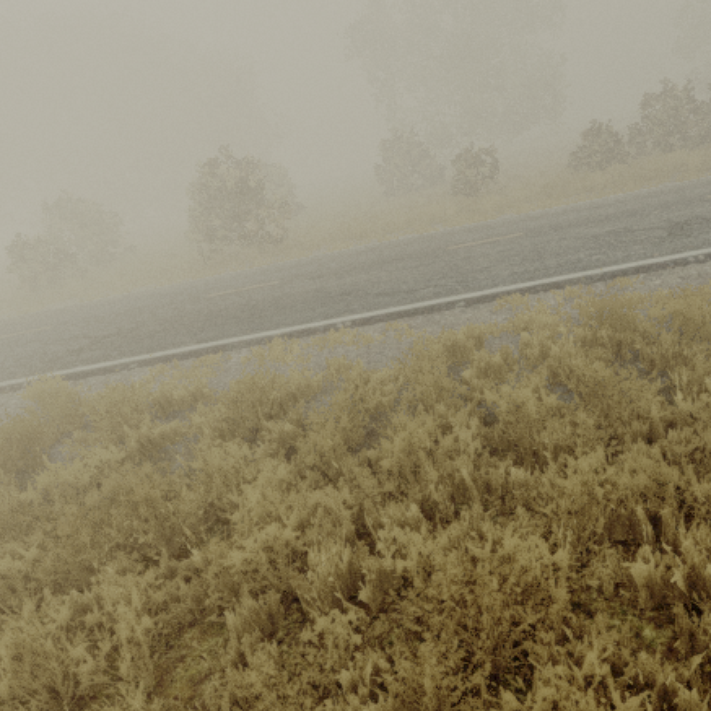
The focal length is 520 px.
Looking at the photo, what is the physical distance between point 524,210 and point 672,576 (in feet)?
47.2

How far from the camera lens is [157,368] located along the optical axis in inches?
349

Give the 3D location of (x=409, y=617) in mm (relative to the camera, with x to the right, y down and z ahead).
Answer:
(344, 1644, 3201)

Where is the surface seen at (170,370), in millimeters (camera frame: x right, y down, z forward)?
(-3055, 257, 8936)

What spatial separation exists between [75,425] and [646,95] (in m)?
21.3

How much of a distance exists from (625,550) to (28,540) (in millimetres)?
4887

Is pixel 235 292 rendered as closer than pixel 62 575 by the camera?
No

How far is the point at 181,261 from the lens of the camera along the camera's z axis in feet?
66.4

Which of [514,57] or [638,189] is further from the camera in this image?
[514,57]

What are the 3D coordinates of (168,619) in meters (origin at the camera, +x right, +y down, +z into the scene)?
(-1.36, 1.94, 3.88)

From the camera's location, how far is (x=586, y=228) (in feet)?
35.7

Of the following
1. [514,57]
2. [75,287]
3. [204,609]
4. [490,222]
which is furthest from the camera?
[514,57]

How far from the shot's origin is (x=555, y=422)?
14.5ft

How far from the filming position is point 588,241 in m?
9.94

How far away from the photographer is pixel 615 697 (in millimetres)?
2113

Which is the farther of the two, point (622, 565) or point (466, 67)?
point (466, 67)

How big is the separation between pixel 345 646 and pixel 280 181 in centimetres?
2649

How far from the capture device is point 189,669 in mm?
3518

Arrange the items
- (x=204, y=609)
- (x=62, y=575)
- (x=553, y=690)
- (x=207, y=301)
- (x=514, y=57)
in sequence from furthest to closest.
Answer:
1. (x=514, y=57)
2. (x=207, y=301)
3. (x=62, y=575)
4. (x=204, y=609)
5. (x=553, y=690)

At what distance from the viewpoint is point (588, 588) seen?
3.29 m

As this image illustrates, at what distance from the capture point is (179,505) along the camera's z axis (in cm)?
493
